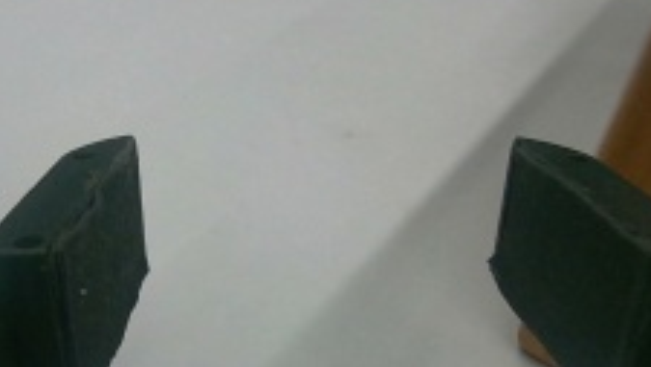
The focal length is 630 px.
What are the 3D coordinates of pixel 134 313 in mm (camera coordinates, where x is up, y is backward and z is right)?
(-37, -175, -55)

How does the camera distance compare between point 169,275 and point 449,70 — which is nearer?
point 169,275

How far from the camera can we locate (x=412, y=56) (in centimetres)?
28.4

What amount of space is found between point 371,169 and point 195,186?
0.06 meters

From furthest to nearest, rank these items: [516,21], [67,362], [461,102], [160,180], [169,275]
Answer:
[516,21] > [461,102] > [160,180] > [169,275] > [67,362]

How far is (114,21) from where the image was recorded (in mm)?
289

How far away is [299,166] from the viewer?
0.23 m

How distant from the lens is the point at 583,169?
0.318 ft

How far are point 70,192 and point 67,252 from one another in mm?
14

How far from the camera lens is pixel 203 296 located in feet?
0.59

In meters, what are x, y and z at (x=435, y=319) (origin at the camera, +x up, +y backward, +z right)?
(-0.039, -0.182, 0.031)

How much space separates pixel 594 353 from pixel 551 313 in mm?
10

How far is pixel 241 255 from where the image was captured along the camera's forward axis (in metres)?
0.19

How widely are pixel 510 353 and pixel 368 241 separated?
5.4cm

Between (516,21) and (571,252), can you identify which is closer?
(571,252)

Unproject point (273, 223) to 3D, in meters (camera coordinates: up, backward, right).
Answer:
(-0.013, -0.205, -0.017)

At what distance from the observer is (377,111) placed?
0.831 ft

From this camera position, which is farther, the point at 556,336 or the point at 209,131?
the point at 209,131

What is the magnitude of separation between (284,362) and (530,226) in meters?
0.09

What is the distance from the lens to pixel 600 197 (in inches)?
3.47

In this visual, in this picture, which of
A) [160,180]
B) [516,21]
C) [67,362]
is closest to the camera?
[67,362]

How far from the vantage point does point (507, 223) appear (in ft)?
0.35

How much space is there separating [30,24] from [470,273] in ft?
0.73
